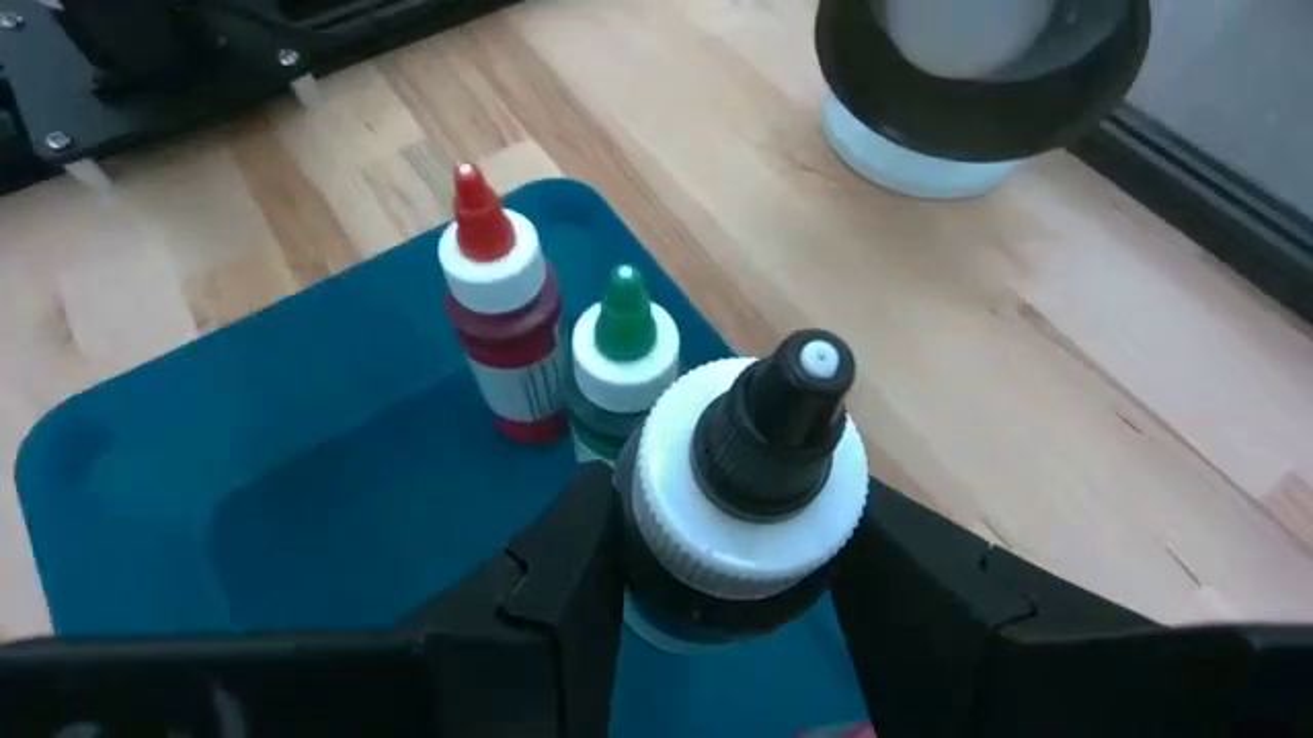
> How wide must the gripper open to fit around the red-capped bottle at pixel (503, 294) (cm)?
I'd estimate 3.1 centimetres.
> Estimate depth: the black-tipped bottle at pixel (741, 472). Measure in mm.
The camera is 75 millimetres from the black-tipped bottle at pixel (741, 472).
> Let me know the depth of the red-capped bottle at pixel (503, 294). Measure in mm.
Estimated at 178 millimetres.
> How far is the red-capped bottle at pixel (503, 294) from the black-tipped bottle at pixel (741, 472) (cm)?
About 11.9 centimetres, straight-line.
